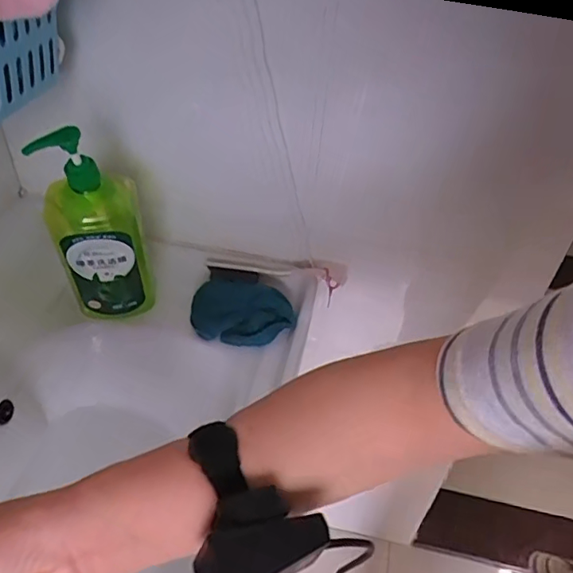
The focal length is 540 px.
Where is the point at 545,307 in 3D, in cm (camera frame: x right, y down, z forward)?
(13.9, 1.1, 29.0)

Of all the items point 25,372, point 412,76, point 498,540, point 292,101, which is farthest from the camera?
point 498,540

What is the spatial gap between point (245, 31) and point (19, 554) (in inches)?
21.75

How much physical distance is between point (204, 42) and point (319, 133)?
7.22 inches

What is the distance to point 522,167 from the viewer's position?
0.69m

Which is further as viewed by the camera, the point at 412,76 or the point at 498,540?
the point at 498,540

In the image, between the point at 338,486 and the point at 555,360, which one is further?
the point at 338,486

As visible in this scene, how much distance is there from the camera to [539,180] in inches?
29.92

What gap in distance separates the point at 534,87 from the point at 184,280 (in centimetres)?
51.5

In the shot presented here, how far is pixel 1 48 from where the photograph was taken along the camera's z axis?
1.735 ft

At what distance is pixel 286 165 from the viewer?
2.345ft

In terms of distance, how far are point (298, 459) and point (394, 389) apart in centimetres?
7.6

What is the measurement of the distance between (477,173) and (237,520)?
1.725 feet

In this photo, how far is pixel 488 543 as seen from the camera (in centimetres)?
141.2

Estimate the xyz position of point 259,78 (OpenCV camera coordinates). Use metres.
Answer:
(-0.033, -0.251, 0.652)

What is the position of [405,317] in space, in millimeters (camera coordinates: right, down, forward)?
(240, 63, 1089)

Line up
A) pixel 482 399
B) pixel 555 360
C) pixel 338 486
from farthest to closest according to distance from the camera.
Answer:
pixel 338 486 > pixel 482 399 > pixel 555 360

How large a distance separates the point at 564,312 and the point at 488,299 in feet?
2.69

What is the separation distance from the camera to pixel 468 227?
0.82 m

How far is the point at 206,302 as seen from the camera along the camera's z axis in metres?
0.80

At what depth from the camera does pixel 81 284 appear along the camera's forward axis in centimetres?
72.9

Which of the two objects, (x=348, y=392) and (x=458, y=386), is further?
(x=348, y=392)

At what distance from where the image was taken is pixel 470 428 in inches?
12.17
